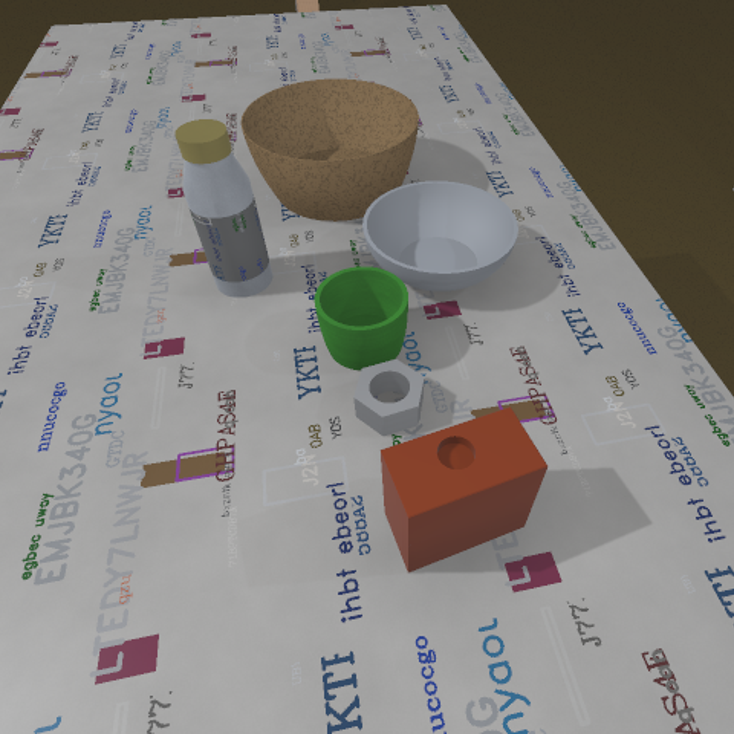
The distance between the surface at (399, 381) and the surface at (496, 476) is 11.6cm.
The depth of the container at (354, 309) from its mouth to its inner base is 3.8cm.
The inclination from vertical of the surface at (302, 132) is 18°.
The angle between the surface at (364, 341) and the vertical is 2°.
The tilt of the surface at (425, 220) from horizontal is 45°.
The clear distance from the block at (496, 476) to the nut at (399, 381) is 4.5cm.
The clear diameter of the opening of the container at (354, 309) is 5.2cm.
